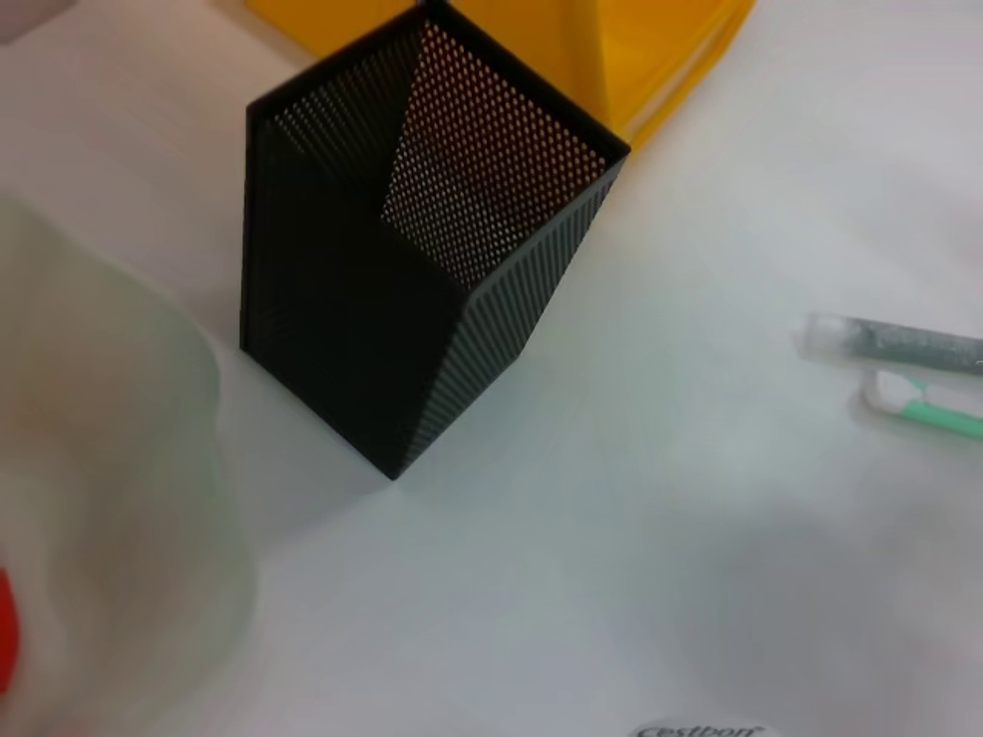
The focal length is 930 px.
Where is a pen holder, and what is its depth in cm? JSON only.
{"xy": [417, 294], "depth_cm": 22.6}
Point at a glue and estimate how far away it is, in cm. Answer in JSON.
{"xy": [906, 346], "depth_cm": 37.8}
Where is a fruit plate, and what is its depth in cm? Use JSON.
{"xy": [108, 462], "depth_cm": 26.2}
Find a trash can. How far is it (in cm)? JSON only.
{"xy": [615, 46], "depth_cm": 42.6}
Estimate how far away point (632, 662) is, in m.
0.29
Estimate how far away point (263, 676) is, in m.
0.27
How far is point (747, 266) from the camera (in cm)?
39.2
